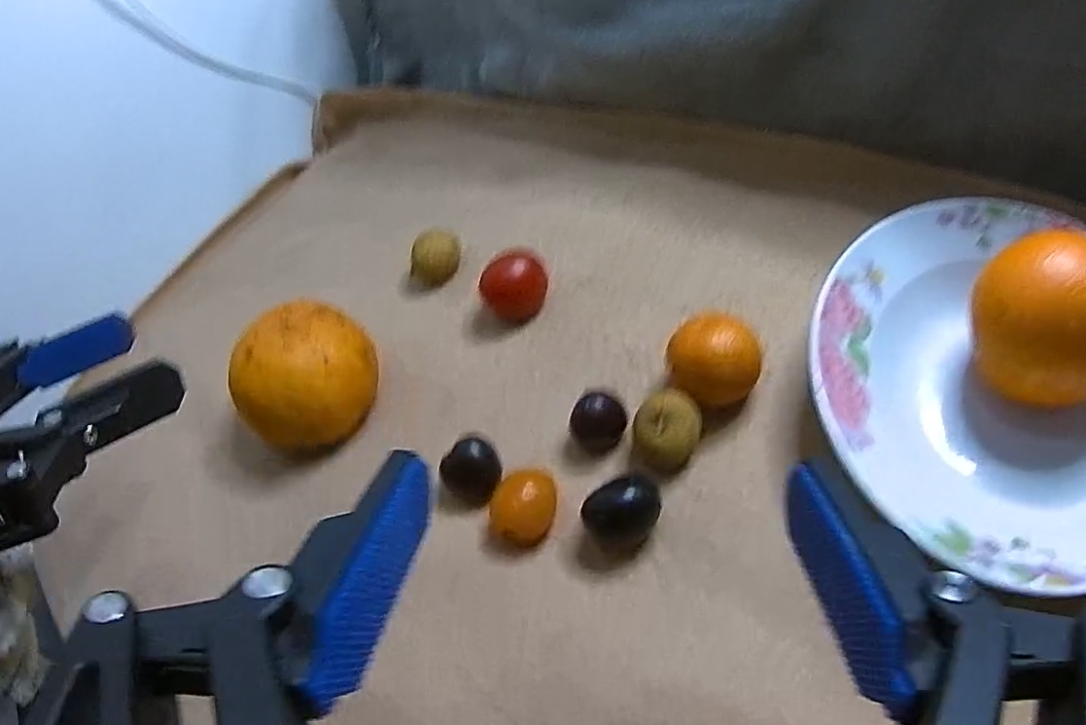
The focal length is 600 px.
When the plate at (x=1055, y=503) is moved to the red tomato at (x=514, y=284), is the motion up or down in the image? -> up
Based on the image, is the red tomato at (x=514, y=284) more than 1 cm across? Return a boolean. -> true
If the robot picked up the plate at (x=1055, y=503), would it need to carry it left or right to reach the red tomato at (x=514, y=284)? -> left
